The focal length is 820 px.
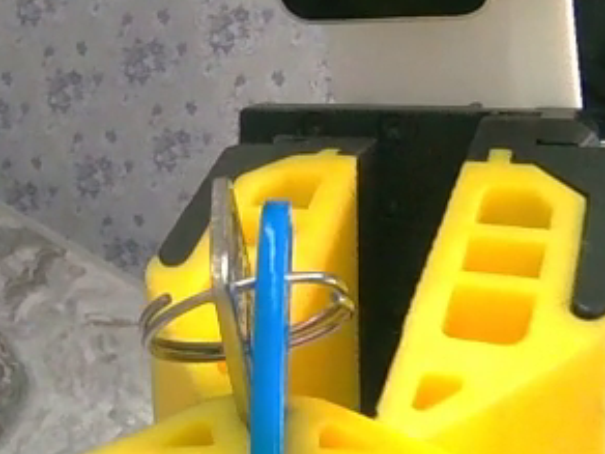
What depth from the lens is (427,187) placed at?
0.159m

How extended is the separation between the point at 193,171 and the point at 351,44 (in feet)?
1.985

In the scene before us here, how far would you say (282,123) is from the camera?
0.165 metres

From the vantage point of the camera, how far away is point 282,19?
2.241ft

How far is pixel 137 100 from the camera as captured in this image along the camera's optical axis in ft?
2.423

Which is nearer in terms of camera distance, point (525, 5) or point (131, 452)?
point (131, 452)

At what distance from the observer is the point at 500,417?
9.6 centimetres

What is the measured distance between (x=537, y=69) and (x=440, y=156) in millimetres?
25

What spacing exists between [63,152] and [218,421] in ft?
2.397

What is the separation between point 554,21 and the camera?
15.0 cm

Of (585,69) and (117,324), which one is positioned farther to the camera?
(117,324)

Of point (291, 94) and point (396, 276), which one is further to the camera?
point (291, 94)

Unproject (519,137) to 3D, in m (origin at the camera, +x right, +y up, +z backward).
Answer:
(0.037, 0.015, -0.141)

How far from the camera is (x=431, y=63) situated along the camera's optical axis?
0.161m

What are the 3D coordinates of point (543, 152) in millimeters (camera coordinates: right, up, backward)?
(40, 13, -137)

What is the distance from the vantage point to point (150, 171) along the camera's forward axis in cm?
76.6

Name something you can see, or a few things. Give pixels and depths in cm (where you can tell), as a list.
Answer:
- wire keyring (177, 328)
- silver key (226, 251)
- blue key (268, 314): 6.7 cm

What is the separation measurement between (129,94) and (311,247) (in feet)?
2.116
